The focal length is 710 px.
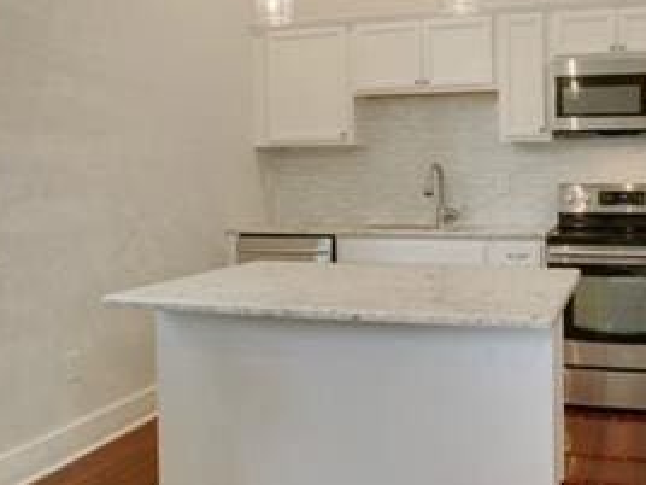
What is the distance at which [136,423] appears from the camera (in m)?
3.99

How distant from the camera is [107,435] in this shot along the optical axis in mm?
3807

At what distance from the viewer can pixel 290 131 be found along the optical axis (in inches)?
191

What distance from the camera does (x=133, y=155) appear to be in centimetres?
390

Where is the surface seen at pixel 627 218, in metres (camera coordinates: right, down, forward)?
(1.87, -0.14, 4.16)

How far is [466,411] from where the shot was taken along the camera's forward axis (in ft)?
7.22

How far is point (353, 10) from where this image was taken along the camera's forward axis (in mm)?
4881

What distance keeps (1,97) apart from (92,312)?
1.12 metres

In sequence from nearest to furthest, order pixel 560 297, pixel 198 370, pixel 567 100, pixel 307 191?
pixel 560 297
pixel 198 370
pixel 567 100
pixel 307 191

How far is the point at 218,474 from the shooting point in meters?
2.59

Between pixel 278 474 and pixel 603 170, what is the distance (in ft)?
9.36

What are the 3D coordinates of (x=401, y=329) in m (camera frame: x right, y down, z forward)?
(0.26, 0.27, 2.27)

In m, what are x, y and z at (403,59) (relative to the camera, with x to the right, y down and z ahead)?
(0.52, -1.17, 4.43)

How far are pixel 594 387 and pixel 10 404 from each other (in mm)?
2806

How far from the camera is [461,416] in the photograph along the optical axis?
221 cm

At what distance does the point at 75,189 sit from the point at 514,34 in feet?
8.39

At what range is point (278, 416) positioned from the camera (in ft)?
8.09

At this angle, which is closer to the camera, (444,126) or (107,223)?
(107,223)

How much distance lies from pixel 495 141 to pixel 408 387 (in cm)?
266

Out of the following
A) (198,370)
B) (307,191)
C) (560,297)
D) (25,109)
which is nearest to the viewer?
(560,297)

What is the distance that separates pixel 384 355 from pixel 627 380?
6.80 feet

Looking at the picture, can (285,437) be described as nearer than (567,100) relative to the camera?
Yes

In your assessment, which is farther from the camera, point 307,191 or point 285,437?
point 307,191
